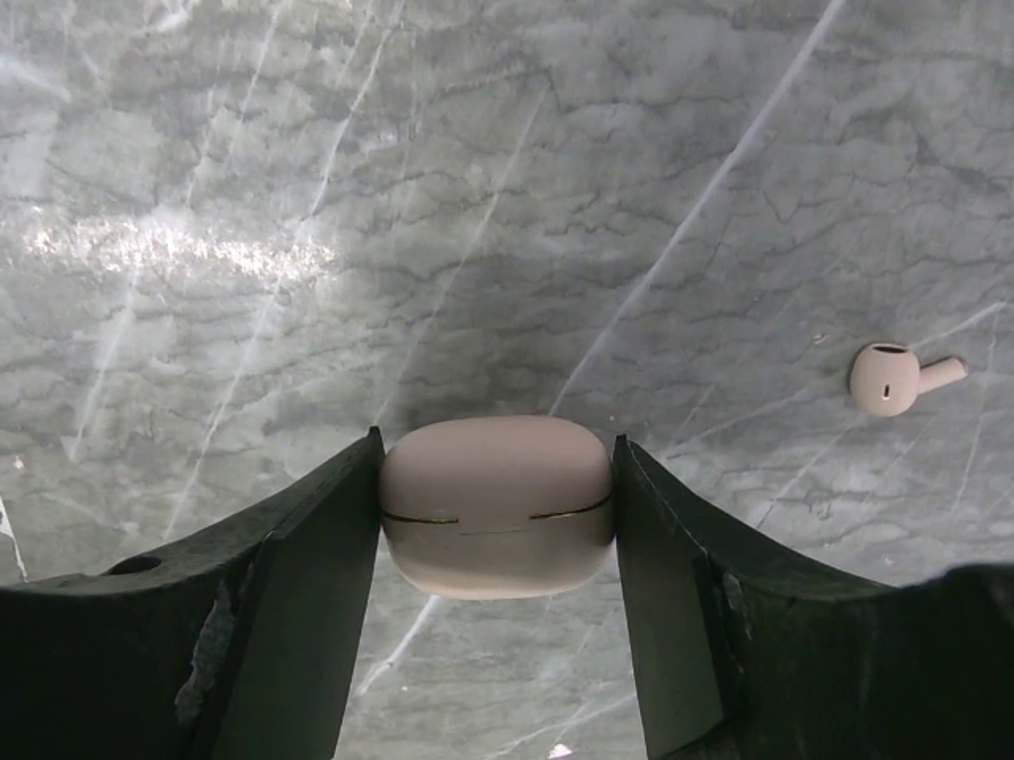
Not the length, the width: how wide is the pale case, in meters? 0.049
